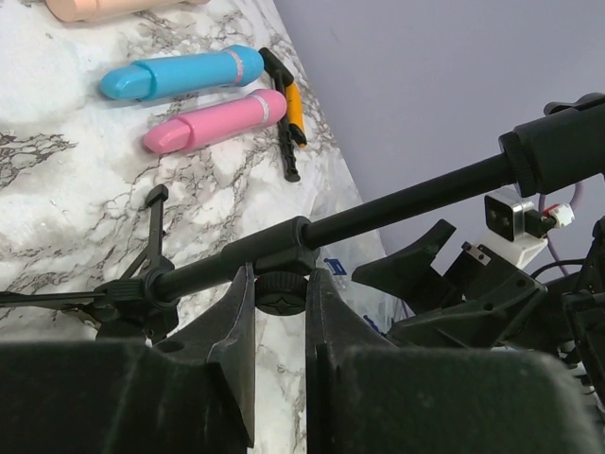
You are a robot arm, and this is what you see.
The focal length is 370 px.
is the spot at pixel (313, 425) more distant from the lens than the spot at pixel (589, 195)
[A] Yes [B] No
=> B
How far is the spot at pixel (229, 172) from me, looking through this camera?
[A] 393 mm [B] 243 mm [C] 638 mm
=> A
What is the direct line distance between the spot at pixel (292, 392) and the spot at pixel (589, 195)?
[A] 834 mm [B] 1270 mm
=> A
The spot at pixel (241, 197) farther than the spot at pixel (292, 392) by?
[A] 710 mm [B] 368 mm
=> B
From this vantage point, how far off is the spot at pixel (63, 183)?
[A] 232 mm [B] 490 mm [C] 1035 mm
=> A
